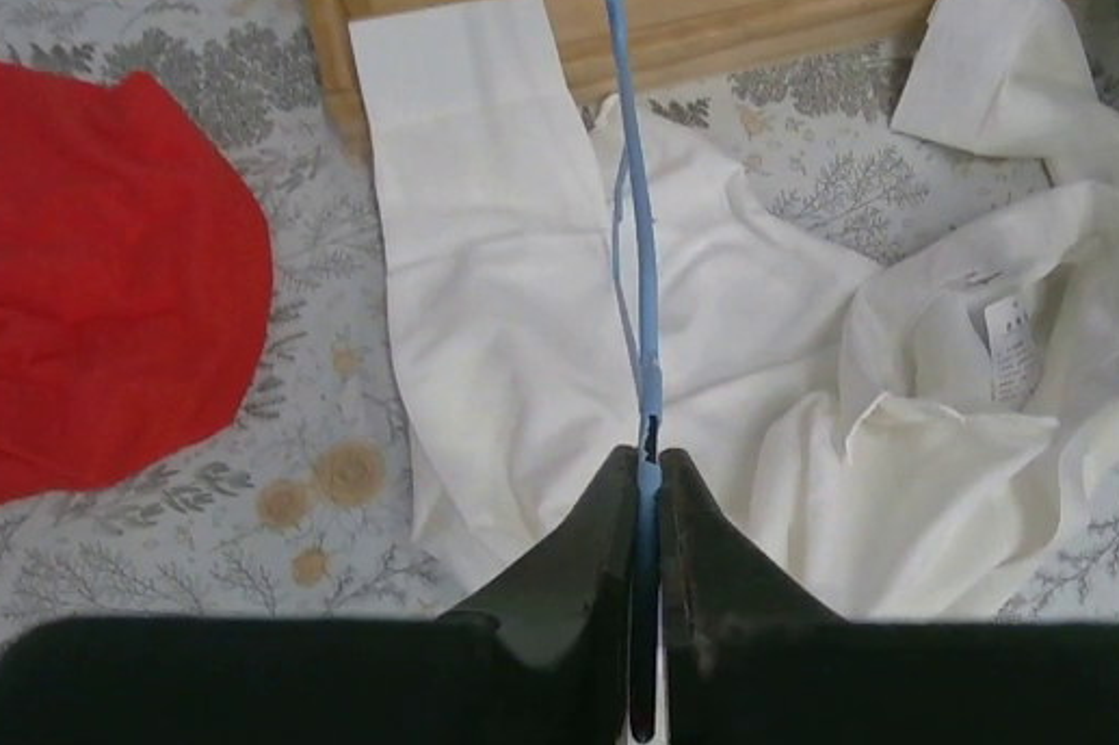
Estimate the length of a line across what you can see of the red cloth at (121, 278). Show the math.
True span ~ 23.1 cm
Edge pixels: (121, 83), (121, 479)
Span in pixels = 479 - 83 = 396 px
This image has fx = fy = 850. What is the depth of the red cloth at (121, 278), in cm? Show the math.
Distance = focal length * true span / span in pixels = 850 * 23.1 / 396 = 49.6 cm
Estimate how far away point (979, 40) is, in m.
0.519
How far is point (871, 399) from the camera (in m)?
0.429
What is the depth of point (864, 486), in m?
0.434
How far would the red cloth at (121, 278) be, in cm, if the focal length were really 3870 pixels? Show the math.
Distance = focal length * true span / span in pixels = 3870 * 23.1 / 396 = 225.8 cm
